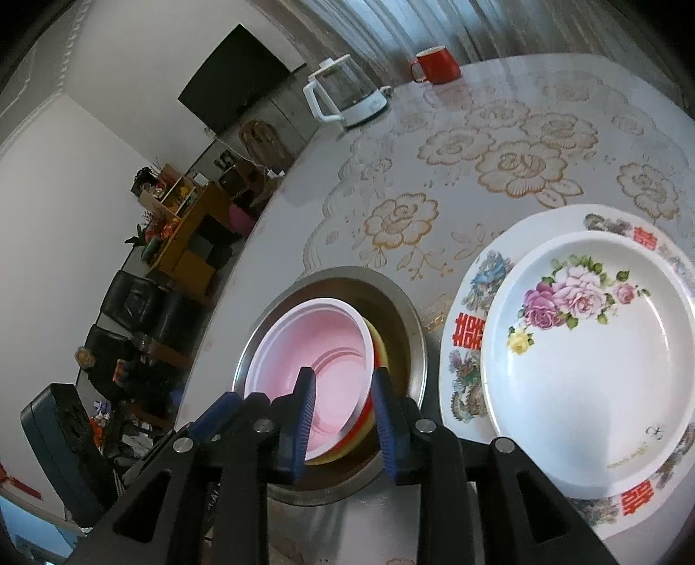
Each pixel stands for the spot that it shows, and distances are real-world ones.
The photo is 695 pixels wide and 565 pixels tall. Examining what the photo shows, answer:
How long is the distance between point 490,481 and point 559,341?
10.5 centimetres

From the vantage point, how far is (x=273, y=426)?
0.080 metres

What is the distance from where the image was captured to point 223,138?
1989 millimetres

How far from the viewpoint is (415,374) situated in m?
0.129

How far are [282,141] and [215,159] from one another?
83.5 cm

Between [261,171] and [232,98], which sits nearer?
[232,98]

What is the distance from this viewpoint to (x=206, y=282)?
2568 mm

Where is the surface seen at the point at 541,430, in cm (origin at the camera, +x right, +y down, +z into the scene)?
(10.5, 6.8, 10.0)

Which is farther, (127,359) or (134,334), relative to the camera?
(134,334)

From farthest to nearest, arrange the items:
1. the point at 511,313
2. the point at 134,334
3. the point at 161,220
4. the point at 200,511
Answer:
the point at 161,220
the point at 134,334
the point at 511,313
the point at 200,511

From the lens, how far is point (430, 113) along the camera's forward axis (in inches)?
14.68

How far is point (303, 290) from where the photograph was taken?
0.724 feet

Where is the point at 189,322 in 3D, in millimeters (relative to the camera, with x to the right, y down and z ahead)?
(-1520, 196, 2327)

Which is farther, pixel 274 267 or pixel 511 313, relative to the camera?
pixel 274 267

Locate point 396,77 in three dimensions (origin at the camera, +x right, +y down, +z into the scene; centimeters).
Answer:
(34.6, -144.7, 122.3)

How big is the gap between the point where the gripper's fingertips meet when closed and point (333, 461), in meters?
0.058

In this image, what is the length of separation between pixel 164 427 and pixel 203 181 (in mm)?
2642

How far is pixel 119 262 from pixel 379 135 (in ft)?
10.078

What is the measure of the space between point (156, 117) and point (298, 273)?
3.013 metres

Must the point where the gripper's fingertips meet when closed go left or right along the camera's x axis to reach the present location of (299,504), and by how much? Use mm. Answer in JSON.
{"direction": "left", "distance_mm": 26}

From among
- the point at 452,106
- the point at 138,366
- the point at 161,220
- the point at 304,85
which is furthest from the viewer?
the point at 161,220

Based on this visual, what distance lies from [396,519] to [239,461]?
0.450 ft

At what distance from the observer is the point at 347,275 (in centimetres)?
19.6

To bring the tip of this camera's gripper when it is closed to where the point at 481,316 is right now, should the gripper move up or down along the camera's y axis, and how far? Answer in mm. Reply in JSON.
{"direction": "up", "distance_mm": 29}

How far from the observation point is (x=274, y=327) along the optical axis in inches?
8.16

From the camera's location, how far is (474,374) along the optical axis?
0.410ft

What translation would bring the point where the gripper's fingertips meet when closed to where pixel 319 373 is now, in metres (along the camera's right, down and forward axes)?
(-0.021, 0.024, 0.093)
